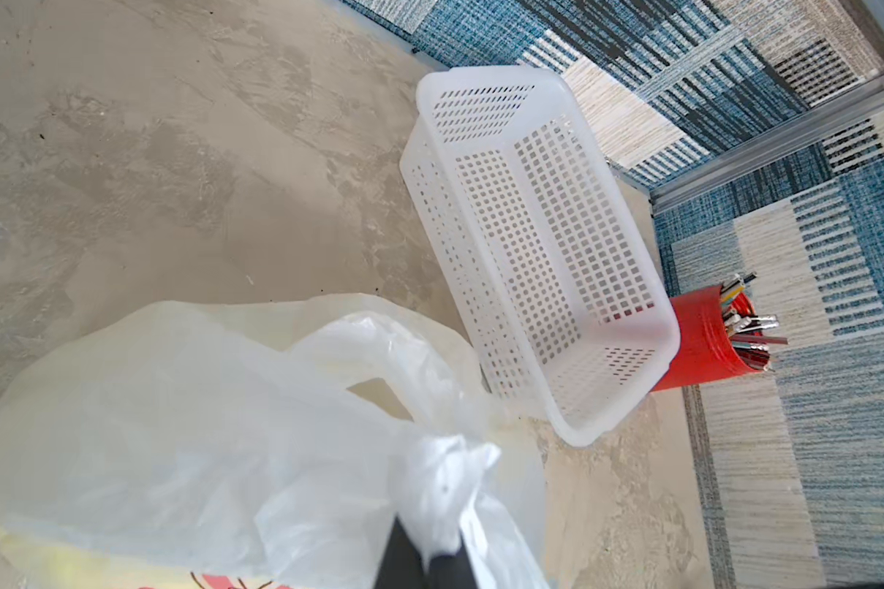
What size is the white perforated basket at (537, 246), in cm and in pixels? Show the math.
True span: about 35.7 cm
Edge pixels: (464, 67), (613, 426)
Span in the image = sqrt((613 - 464)^2 + (426 - 67)^2) = 389 px
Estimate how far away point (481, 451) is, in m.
0.09
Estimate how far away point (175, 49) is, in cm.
44.3
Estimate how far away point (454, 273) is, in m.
0.51
